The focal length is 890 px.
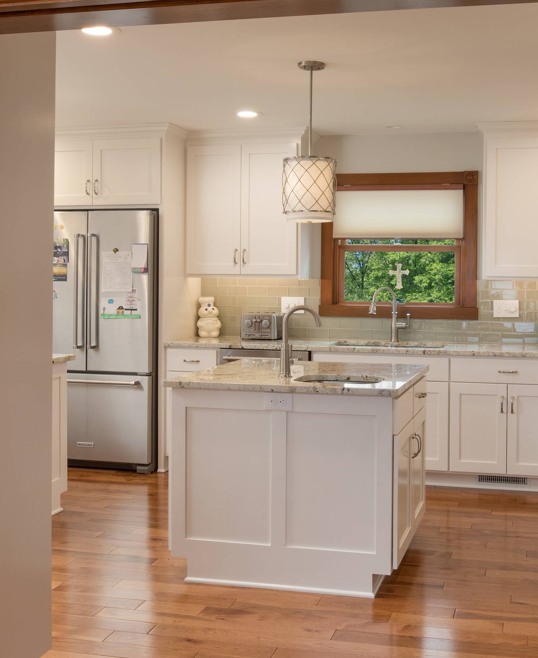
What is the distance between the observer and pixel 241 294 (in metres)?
6.97

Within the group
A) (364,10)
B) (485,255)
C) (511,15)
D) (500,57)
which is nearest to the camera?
(364,10)

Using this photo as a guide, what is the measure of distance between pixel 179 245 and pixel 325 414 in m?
3.06

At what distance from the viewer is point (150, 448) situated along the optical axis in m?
6.29

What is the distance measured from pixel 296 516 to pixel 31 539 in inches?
55.2

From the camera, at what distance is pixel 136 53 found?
4.43m

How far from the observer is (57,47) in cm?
438

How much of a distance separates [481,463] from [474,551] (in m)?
1.44

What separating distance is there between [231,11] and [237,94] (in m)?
3.29

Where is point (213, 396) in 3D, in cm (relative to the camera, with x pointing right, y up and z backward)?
(-25, -30, -394)

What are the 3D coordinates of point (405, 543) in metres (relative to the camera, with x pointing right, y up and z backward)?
(0.63, -1.00, -4.10)

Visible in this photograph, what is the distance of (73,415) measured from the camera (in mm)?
6387

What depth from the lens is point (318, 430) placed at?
3.86 meters

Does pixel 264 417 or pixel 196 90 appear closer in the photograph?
pixel 264 417

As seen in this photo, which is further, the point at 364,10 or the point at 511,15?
the point at 511,15

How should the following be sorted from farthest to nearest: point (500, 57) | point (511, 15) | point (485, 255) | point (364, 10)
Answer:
point (485, 255) → point (500, 57) → point (511, 15) → point (364, 10)

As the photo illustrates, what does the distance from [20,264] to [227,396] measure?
1.44 meters

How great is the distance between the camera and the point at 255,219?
6.55 meters

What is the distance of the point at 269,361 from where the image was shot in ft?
16.6

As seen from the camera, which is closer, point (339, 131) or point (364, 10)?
point (364, 10)

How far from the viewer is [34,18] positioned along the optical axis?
225cm

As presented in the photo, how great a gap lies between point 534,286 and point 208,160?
100 inches

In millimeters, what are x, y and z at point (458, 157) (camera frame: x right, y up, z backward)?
(1391, 1254, -6602)
